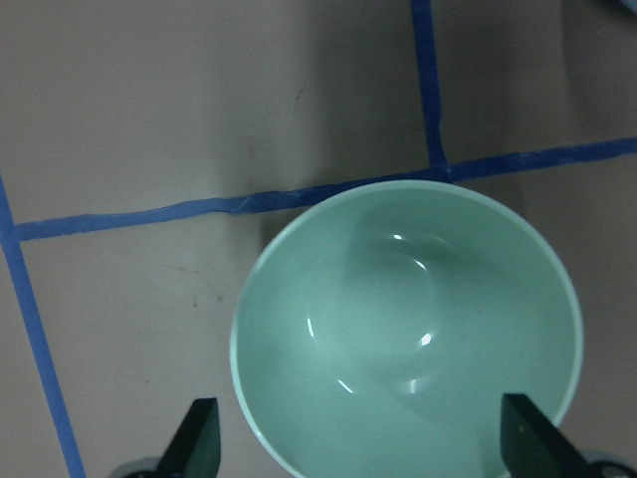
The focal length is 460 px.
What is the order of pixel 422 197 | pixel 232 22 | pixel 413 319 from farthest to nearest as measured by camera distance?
pixel 413 319
pixel 232 22
pixel 422 197

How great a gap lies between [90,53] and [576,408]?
330 millimetres

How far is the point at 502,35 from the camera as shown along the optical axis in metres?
0.227

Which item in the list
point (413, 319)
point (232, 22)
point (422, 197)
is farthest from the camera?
point (413, 319)

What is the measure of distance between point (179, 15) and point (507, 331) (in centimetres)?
22.3

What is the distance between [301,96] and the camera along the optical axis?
0.764 ft

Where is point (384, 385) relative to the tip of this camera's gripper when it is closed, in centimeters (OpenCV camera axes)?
(2.1, 2.0, 8.5)

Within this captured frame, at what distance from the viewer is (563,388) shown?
0.198 metres

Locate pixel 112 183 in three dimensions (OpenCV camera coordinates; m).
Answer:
(-0.109, -0.030, 0.242)

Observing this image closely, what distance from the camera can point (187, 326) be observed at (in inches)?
10.18

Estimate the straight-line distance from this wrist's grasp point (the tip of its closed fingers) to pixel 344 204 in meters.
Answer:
0.077

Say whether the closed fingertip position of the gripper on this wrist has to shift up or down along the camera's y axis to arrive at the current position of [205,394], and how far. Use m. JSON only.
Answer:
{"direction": "down", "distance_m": 0.032}

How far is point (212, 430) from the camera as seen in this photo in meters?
0.138

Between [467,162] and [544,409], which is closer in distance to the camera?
[544,409]

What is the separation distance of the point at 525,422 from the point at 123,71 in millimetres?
230

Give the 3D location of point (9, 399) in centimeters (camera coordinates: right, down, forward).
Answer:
(-18.2, 9.3, 26.8)

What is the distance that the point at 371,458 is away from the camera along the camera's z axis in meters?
0.218

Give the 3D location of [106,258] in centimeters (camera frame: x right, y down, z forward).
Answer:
(-11.7, 1.0, 25.0)

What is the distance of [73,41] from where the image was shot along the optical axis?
228 millimetres

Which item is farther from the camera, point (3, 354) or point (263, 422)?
point (3, 354)

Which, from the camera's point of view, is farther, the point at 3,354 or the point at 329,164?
the point at 3,354

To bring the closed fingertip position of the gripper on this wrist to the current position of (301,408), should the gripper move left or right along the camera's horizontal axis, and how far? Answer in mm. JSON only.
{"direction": "left", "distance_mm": 22}

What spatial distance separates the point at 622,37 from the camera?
22.6 centimetres

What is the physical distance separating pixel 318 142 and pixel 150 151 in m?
0.087

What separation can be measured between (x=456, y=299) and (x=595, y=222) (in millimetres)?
85

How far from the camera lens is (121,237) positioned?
0.813 feet

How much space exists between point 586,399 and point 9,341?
1.095ft
